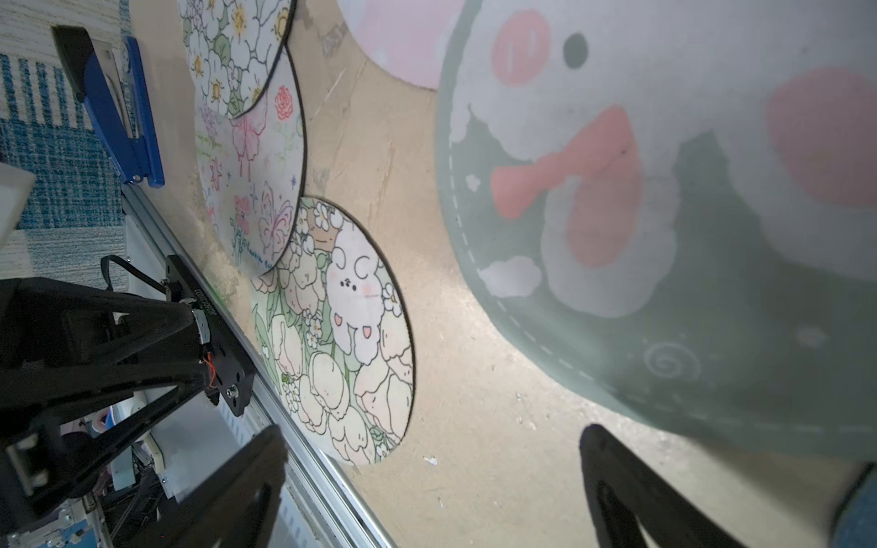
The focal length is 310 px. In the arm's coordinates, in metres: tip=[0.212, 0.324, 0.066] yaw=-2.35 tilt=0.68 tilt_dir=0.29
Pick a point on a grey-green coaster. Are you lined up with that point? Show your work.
Grey-green coaster: pixel (665, 238)
Spot straight below the gripper: (504, 376)
Error right in the image ≈ 0.053 m
Error up in the image ≈ 0.060 m
Image right, in the arm's axes = (cos(yaw), sin(yaw)) = (cos(-2.35), sin(-2.35)) = (-0.703, -0.711)
Image up, in the arm's axes = (-sin(yaw), cos(yaw)) = (0.711, -0.703)
Move = error right × image right + error up × image up = 0.053 × (-0.703, -0.711) + 0.060 × (0.711, -0.703) = (0.005, -0.080) m
New position = tip + move = (0.212, 0.324) + (0.005, -0.080) = (0.217, 0.244) m
Distance to move = √(0.005² + (-0.080)²) = 0.080 m
Lined up (within 0.02 m)? 0.080 ≥ 0.02, so no
